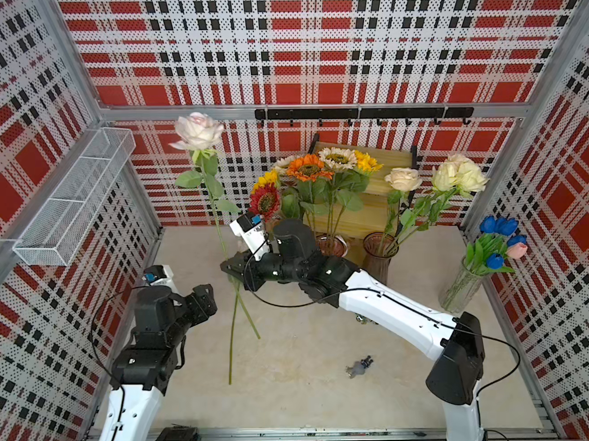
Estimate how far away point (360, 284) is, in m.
0.549
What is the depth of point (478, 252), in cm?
86.2
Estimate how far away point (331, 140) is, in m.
1.003
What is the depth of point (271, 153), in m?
1.053
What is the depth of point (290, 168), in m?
0.774
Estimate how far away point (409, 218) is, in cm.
79.3
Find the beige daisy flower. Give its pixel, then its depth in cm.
(341, 161), 74.9 cm
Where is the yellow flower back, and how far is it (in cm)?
(271, 176), 75.4 cm
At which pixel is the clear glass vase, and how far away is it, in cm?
(468, 285), 90.3 cm
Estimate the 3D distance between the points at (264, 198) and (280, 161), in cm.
17.5
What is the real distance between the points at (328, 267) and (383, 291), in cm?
10.9
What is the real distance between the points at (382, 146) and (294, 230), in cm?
61.8
